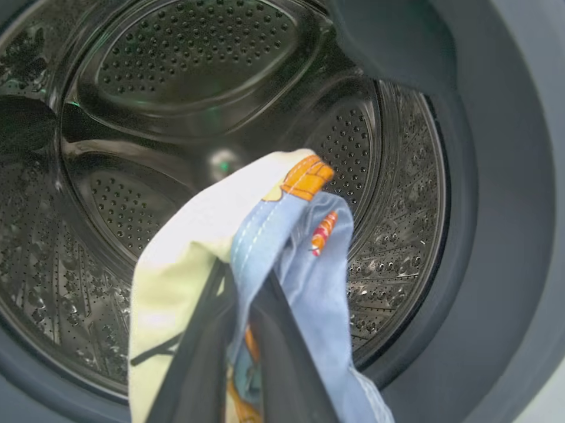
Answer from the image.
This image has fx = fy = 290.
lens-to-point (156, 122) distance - 16.4 inches.
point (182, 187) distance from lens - 18.2 inches.
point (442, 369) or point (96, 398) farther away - Point (96, 398).
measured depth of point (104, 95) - 15.4 inches.
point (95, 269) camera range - 17.1 inches.
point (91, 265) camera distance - 17.1 inches.
